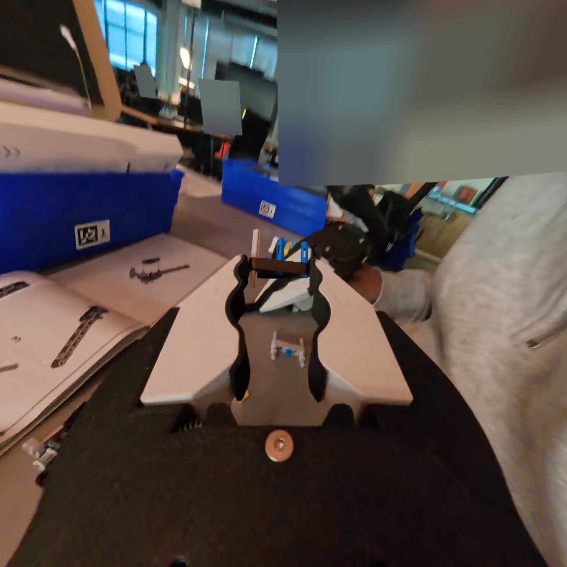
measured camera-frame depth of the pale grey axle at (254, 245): 15.5 centimetres
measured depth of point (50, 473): 12.9 centimetres
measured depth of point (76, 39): 35.2 centimetres
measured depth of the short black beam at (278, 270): 14.5 centimetres
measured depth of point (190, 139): 247.9 centimetres
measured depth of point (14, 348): 16.6 centimetres
